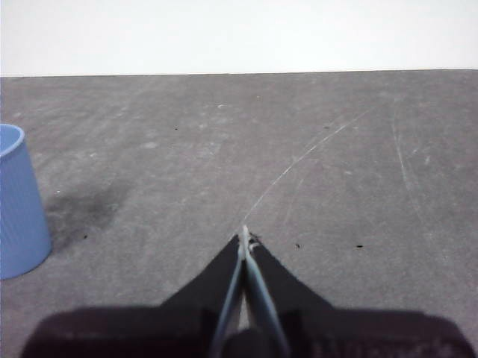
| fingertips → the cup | 21cm |
